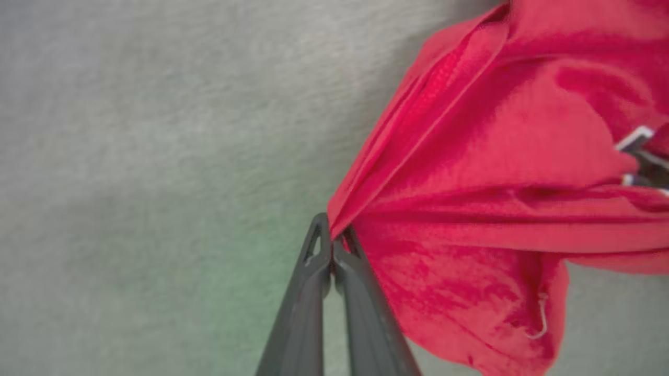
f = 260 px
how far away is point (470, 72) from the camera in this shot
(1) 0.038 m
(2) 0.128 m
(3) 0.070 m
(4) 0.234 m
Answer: 2
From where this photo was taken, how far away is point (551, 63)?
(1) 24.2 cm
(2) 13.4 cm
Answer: 2
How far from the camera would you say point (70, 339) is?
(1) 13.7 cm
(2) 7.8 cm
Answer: 1
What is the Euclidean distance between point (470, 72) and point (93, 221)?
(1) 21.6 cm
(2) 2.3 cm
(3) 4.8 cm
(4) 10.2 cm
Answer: 1
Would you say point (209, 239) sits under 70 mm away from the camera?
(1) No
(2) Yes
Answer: 1
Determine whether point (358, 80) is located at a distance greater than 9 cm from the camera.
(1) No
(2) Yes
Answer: 2
